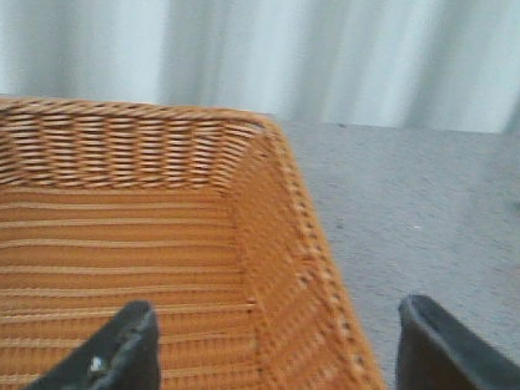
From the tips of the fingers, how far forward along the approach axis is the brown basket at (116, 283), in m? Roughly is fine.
Approx. 0.24 metres.

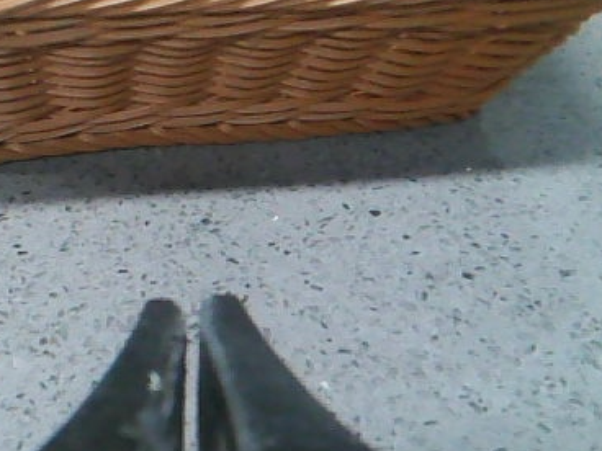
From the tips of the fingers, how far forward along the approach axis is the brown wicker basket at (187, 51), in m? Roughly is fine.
Approx. 0.10 metres.

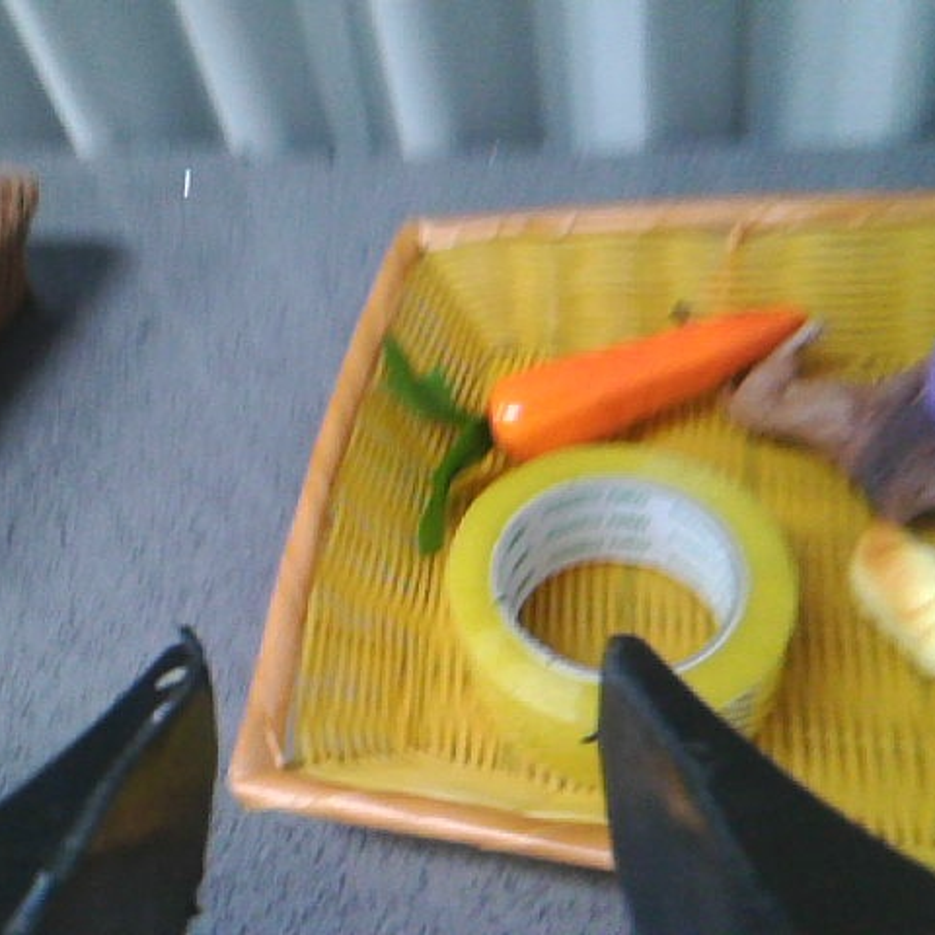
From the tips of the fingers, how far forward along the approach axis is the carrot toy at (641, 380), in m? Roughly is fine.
Approx. 0.28 metres.

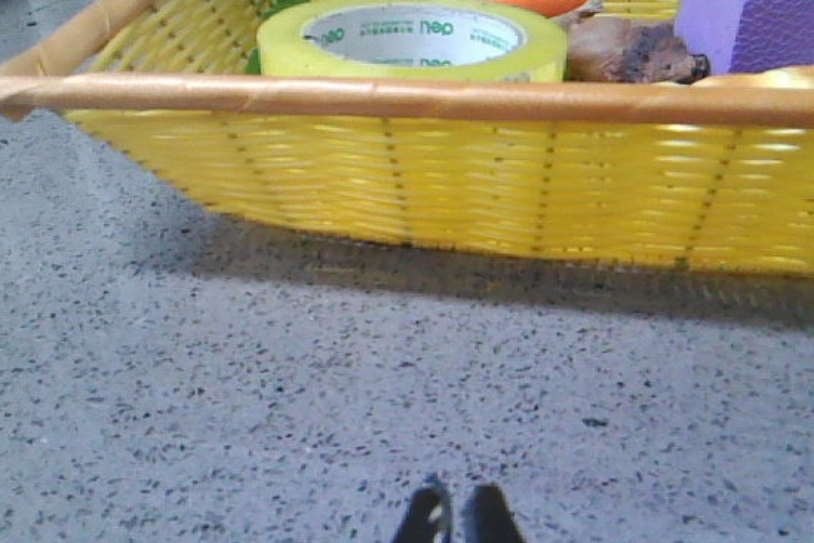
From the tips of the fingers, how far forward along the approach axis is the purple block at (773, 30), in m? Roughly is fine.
Approx. 0.23 metres.

